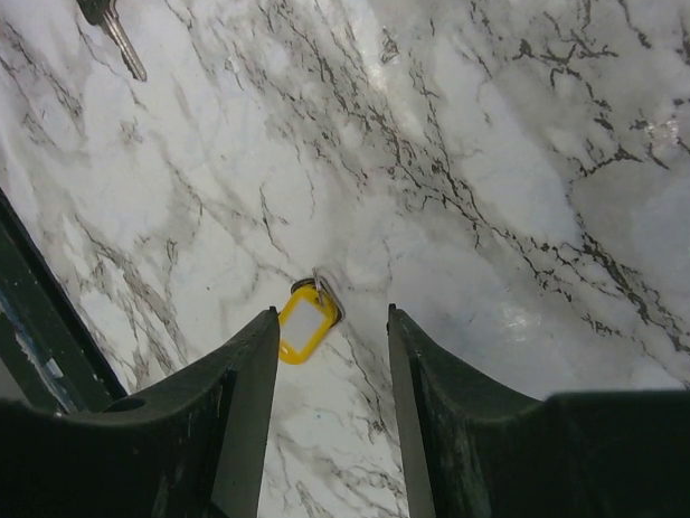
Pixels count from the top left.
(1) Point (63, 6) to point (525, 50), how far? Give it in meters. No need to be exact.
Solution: 0.21
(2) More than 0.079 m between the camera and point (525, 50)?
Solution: Yep
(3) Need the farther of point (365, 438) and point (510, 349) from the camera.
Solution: point (365, 438)
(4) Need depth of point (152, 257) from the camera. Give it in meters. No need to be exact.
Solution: 0.24
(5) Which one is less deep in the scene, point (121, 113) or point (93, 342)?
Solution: point (121, 113)
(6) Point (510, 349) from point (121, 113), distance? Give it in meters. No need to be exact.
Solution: 0.21
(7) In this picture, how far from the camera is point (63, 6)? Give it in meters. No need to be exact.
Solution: 0.21
